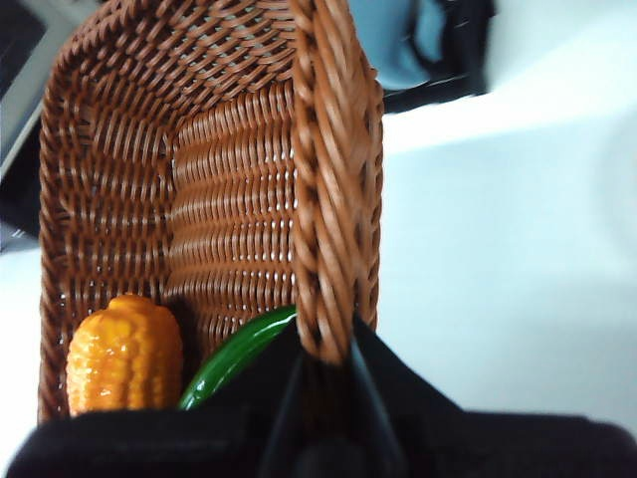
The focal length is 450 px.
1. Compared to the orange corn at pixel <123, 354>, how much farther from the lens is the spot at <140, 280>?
5.0cm
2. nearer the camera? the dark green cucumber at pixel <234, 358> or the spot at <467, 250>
The dark green cucumber at pixel <234, 358>
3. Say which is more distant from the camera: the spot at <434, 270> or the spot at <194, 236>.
The spot at <434, 270>
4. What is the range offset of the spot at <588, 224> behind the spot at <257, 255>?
11.2cm
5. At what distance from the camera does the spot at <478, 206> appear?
37.8cm
